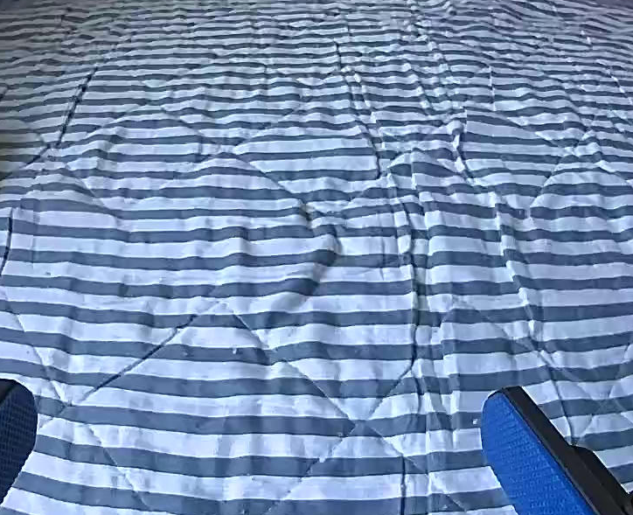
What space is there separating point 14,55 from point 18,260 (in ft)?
1.18

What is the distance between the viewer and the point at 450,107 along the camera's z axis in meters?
0.46

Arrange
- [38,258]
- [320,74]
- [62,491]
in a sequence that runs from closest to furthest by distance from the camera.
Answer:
[62,491] → [38,258] → [320,74]

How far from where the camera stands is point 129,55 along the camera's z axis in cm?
53.1

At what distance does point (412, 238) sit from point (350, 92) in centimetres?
18.5

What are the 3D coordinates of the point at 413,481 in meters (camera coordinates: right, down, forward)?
(0.050, 0.112, 0.252)

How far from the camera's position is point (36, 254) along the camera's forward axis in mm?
341

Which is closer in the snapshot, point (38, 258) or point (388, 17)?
point (38, 258)

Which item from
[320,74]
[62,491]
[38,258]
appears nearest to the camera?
[62,491]

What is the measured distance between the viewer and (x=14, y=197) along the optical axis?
37.6 centimetres

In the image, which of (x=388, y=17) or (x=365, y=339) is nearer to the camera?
(x=365, y=339)

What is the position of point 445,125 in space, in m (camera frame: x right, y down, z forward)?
(0.112, -0.111, 0.444)

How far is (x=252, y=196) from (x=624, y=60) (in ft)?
1.61

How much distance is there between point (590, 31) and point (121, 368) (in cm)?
66.9

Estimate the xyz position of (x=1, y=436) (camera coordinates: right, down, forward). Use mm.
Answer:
(-60, 36, 88)

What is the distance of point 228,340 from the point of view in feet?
1.00

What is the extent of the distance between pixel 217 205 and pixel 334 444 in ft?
0.62

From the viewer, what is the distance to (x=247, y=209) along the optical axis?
0.37 m

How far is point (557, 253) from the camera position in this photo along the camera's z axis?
349 mm

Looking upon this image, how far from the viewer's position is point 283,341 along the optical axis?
30.5cm

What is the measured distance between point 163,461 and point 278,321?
0.10 meters

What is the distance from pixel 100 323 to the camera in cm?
30.8
